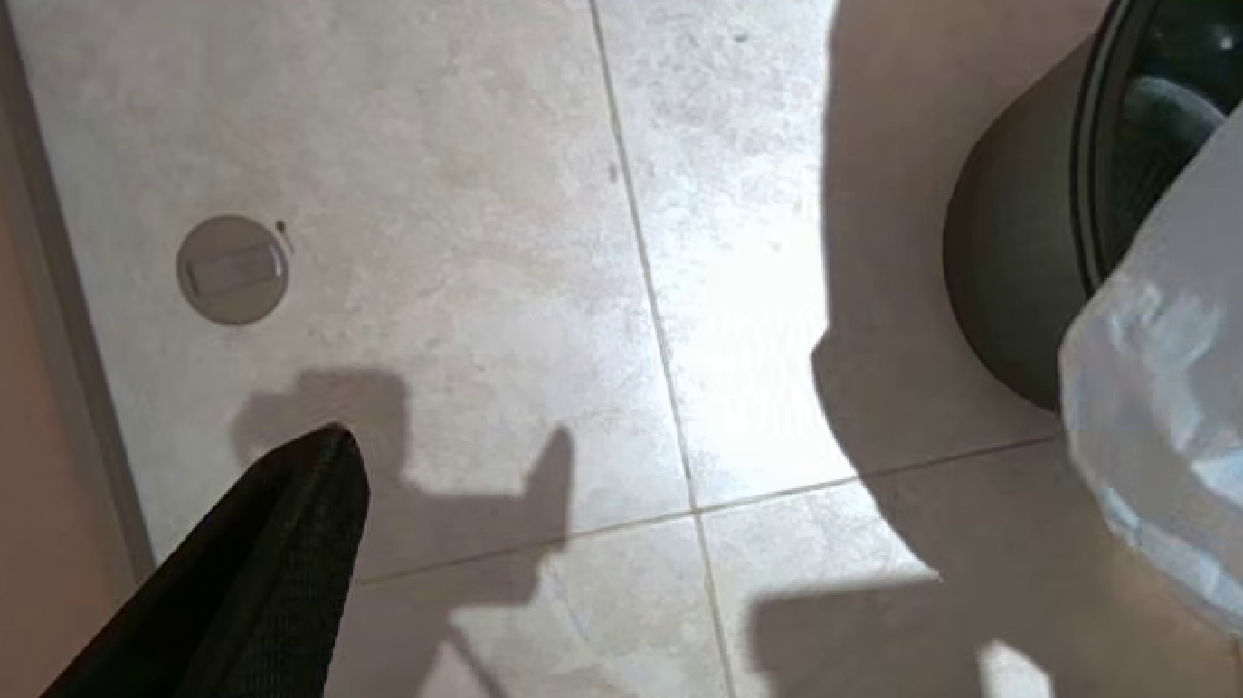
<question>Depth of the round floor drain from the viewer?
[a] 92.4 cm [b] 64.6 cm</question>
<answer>[b]</answer>
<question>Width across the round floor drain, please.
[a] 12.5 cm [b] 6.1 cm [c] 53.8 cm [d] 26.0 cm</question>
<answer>[b]</answer>
